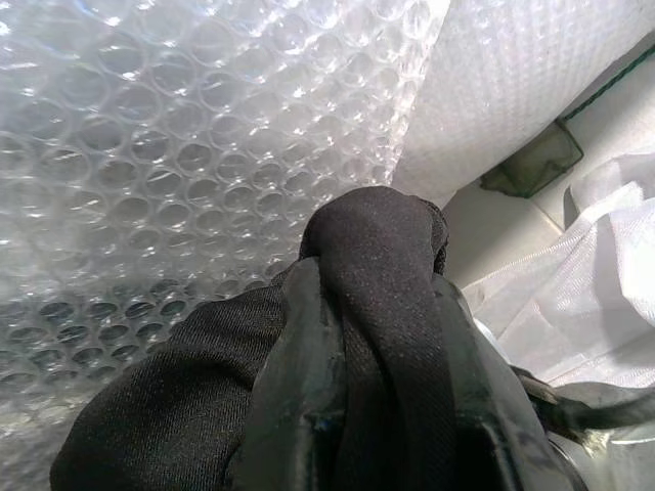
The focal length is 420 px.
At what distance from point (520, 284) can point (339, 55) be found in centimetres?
42.5

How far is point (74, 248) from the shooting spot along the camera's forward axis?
94 mm

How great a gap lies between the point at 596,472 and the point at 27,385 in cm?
16.4

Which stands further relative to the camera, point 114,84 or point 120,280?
point 120,280

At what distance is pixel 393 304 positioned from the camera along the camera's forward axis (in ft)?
0.210

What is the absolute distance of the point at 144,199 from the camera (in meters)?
0.093

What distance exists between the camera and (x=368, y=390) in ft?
0.200

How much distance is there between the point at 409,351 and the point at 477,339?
0.53 inches

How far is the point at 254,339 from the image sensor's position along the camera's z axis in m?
0.093

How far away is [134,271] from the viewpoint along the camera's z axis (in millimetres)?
108

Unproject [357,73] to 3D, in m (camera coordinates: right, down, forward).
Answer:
(0.006, -0.041, 0.100)

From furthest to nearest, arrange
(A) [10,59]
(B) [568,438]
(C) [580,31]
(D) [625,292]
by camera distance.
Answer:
1. (D) [625,292]
2. (C) [580,31]
3. (B) [568,438]
4. (A) [10,59]

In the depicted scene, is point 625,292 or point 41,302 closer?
point 41,302

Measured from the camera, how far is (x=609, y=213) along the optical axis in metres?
0.373

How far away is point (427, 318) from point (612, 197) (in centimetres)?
44.4

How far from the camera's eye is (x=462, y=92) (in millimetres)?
195

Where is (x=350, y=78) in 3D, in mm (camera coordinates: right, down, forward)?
(4, -40, 99)

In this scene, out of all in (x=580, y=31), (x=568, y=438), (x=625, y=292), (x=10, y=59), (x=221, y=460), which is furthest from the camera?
(x=625, y=292)

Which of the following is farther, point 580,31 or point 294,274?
point 580,31

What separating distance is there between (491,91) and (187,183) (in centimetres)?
17.2

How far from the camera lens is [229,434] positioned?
0.090 meters

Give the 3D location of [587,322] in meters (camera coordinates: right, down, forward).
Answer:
(0.242, 0.075, 0.388)

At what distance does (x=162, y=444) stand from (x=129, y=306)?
0.133 feet
